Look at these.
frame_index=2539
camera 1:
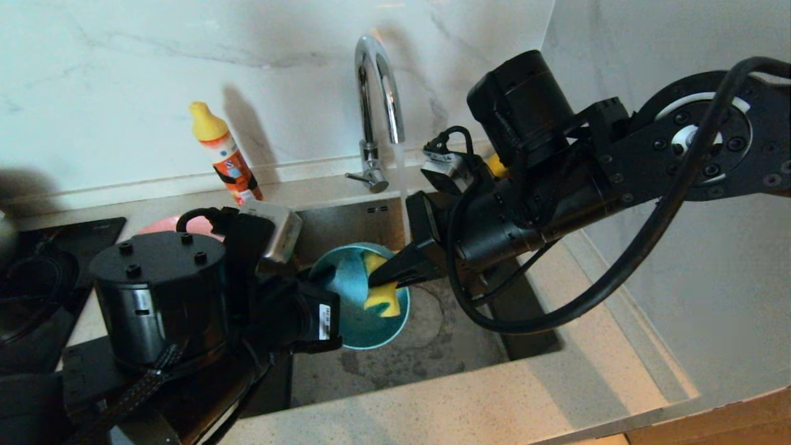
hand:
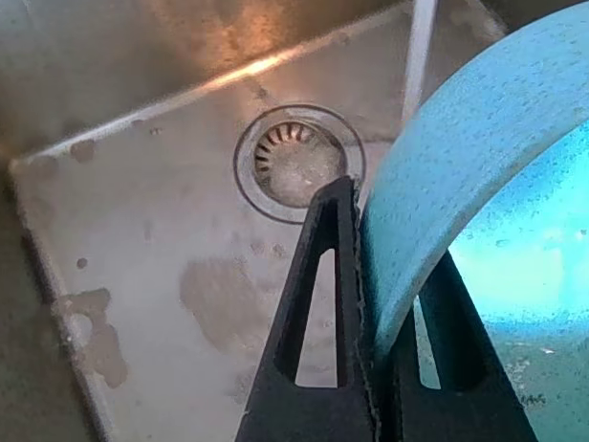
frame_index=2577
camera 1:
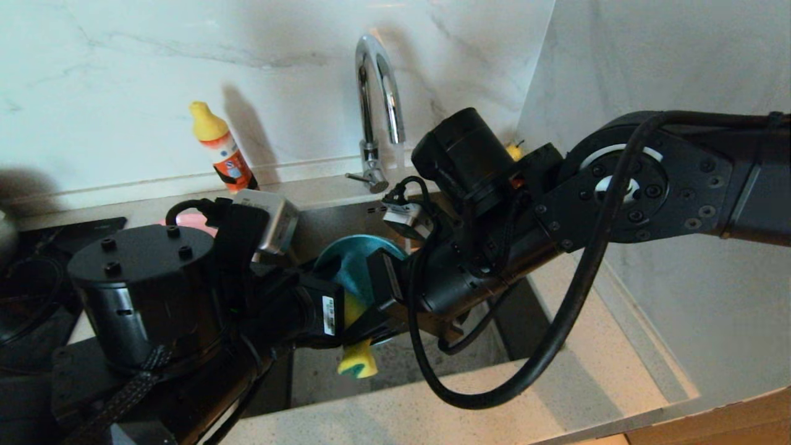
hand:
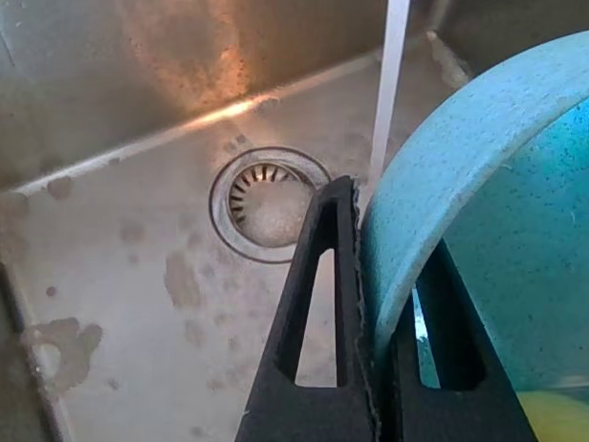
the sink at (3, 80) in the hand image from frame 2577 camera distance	44 centimetres
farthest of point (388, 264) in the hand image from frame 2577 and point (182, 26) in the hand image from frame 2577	point (182, 26) in the hand image from frame 2577
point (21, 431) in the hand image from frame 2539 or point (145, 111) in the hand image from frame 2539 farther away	point (145, 111) in the hand image from frame 2539
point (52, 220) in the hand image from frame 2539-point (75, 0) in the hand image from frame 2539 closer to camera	point (75, 0) in the hand image from frame 2539
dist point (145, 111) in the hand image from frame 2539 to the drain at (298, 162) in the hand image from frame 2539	14 centimetres
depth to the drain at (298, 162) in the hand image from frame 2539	56 centimetres
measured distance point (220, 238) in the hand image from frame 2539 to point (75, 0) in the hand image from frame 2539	21 centimetres
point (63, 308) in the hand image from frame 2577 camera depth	52 centimetres
